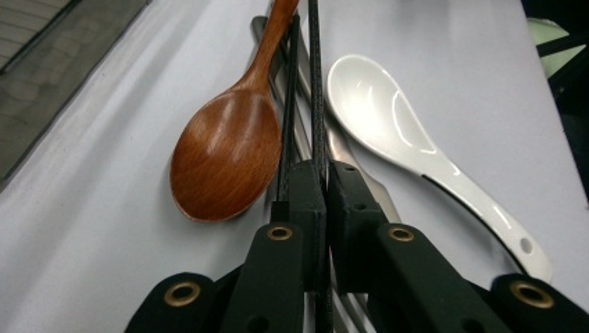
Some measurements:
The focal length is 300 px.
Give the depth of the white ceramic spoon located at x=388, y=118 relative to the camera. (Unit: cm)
roughly 15 centimetres
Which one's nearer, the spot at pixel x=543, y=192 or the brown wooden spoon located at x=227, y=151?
the brown wooden spoon located at x=227, y=151
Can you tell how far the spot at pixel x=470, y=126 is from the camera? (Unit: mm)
roughly 171 millimetres
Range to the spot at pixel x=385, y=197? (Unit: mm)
roughly 136 millimetres
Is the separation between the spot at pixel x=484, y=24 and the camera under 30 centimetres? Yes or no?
yes
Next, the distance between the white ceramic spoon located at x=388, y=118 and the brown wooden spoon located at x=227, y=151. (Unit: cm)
roughly 8 centimetres
